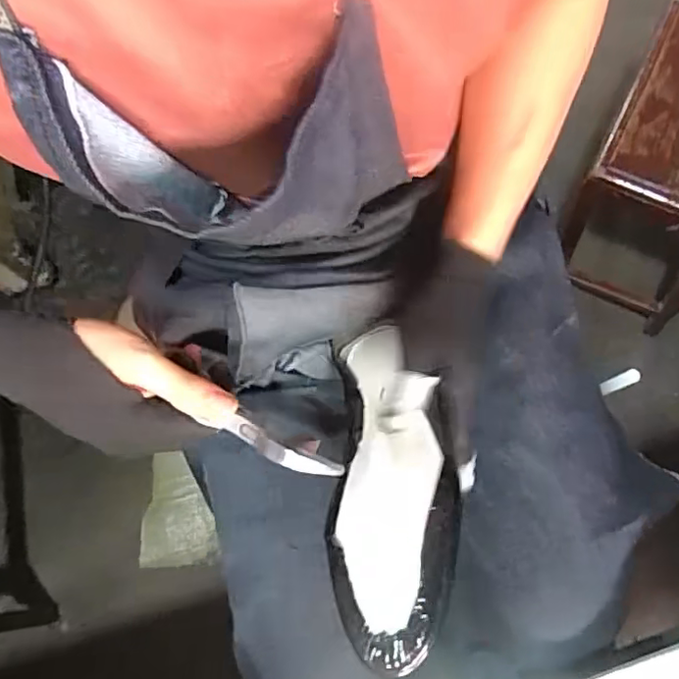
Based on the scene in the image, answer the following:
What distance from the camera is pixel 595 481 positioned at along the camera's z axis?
15.94 inches

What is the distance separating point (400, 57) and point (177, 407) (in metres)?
0.225

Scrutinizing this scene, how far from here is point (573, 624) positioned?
36.2 centimetres

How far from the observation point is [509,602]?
1.235ft

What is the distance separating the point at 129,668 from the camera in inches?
42.40

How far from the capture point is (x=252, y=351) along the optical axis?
1.556 feet

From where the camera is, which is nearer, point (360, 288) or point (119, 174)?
point (119, 174)

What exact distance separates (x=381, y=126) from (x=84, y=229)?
1.191 m

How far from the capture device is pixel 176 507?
622 millimetres

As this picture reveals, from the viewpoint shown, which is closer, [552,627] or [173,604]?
[552,627]

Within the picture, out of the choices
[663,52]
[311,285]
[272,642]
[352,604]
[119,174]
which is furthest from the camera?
[663,52]

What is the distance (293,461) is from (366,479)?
71mm

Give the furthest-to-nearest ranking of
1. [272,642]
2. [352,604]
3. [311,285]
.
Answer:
1. [311,285]
2. [272,642]
3. [352,604]

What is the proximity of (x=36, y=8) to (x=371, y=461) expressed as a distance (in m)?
0.290

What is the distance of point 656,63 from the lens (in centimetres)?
85.2

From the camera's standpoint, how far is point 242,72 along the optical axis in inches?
11.43

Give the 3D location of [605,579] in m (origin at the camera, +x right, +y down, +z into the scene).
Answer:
(0.188, 0.170, 0.371)

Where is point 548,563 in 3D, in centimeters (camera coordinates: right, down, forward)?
(14.6, 15.8, 37.6)

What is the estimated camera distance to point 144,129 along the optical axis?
31.2 centimetres

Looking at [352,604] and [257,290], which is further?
[257,290]

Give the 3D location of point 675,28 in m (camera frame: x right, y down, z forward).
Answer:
(0.508, -0.462, 0.860)

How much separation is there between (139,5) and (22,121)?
95 mm

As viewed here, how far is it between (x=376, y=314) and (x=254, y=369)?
105 millimetres
